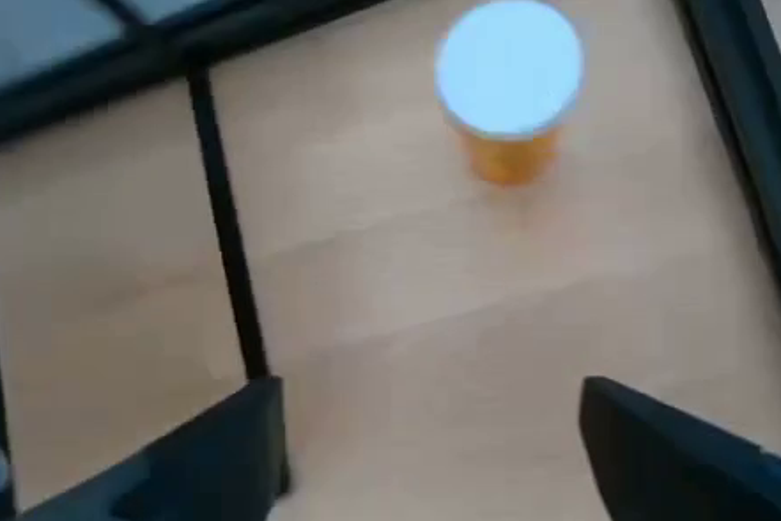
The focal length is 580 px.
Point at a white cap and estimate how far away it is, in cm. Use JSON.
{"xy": [510, 54], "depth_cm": 18.0}
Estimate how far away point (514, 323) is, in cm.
23.8
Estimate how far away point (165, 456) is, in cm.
7.1
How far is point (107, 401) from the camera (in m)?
0.280
